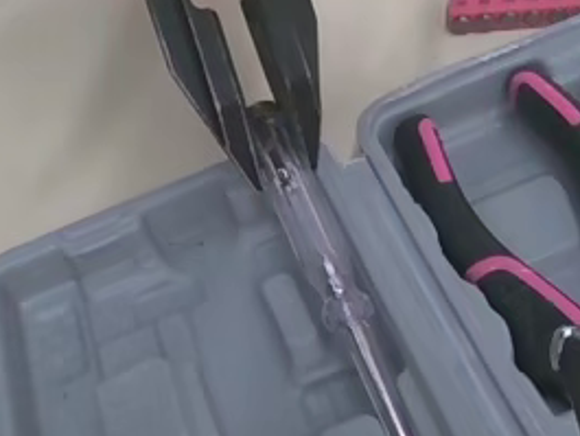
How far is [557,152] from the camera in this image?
25.1 cm

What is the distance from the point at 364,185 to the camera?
249 mm

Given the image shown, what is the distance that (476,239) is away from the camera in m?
0.229

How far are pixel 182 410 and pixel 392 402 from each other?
55 mm

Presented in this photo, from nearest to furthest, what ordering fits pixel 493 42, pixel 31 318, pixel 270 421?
pixel 270 421 < pixel 31 318 < pixel 493 42

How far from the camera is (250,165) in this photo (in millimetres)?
243

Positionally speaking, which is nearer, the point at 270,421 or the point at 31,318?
the point at 270,421

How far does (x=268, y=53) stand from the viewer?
9.23 inches

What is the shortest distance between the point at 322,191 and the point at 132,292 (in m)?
0.064

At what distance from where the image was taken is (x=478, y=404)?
19.9 cm

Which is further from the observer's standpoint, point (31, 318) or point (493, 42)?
point (493, 42)

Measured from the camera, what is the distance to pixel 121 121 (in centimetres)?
32.1

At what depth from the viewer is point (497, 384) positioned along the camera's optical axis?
20.2 cm

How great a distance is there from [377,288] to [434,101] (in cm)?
7.0

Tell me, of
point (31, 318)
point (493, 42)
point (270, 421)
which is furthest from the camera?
point (493, 42)

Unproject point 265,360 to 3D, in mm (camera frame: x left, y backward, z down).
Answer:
(7, -223, 38)

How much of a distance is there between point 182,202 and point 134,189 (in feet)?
0.114

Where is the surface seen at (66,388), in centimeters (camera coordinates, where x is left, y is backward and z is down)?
(6.4, -23.8, 4.9)

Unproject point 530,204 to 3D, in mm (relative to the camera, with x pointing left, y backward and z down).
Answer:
(-66, -244, -3)

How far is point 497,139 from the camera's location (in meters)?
0.262

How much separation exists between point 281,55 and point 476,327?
87mm

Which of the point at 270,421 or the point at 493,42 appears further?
the point at 493,42

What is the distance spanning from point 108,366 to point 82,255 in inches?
1.59
